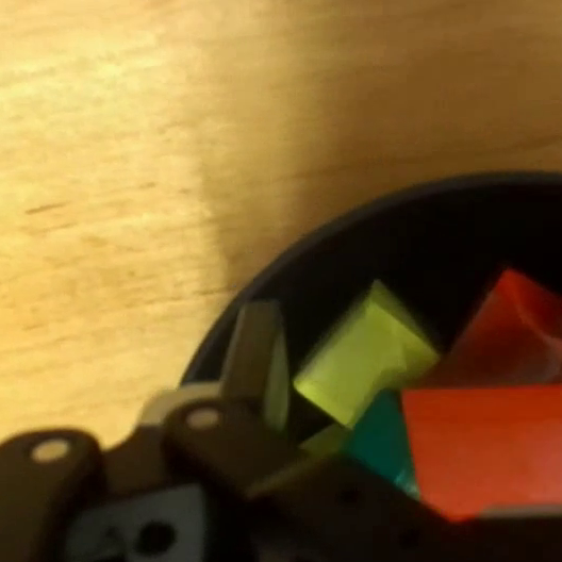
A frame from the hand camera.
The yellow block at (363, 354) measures 2.3 centimetres across.
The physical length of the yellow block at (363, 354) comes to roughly 3.6 centimetres.
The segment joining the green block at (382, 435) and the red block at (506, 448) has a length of 3.5 centimetres.
